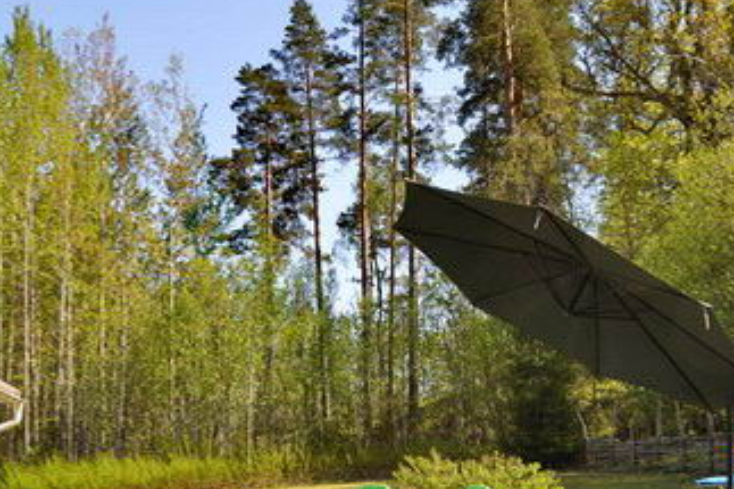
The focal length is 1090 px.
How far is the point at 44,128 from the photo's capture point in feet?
72.1

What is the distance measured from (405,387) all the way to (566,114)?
7.22 meters

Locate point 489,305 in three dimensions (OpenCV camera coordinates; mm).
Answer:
(811, 406, 7159)

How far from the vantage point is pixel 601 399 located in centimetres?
2283

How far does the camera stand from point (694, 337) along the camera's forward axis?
6.52m

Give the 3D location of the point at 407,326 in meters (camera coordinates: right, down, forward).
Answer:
(0.90, 1.78, 23.65)

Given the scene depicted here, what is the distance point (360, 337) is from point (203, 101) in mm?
5966

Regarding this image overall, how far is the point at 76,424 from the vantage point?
22470 millimetres

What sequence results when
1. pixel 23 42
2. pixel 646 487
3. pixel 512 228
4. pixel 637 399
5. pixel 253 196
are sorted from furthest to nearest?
pixel 253 196 → pixel 23 42 → pixel 637 399 → pixel 646 487 → pixel 512 228

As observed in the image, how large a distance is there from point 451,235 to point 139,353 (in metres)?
16.5

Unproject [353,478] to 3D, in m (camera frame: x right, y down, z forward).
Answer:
(-0.26, 4.45, 20.56)

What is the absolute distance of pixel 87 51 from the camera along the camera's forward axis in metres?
24.0

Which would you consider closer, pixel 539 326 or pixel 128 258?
pixel 539 326

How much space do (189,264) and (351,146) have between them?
7.36m

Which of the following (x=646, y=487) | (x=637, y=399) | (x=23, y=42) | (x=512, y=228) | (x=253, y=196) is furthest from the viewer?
(x=253, y=196)

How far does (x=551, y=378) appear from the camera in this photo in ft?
67.2

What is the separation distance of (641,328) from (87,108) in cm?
1893

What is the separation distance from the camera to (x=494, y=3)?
25.2 meters

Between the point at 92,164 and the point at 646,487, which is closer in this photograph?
the point at 646,487

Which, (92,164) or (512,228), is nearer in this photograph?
(512,228)

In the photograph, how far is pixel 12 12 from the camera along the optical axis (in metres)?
25.4

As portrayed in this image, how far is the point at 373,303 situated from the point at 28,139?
7.92 metres

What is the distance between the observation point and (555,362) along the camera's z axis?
2043 cm
